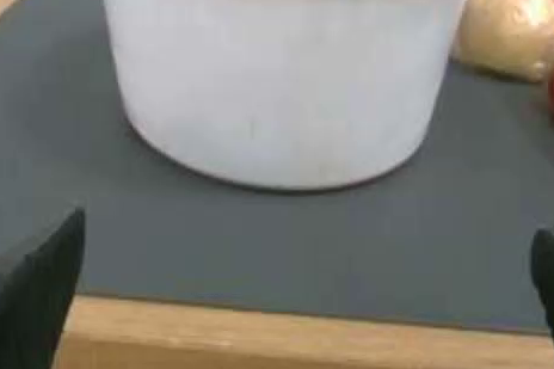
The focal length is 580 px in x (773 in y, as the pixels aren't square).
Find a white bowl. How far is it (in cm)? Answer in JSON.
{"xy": [284, 17], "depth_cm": 25.9}
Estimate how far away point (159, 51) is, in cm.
28.6
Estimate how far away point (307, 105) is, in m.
0.281
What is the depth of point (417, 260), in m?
0.278
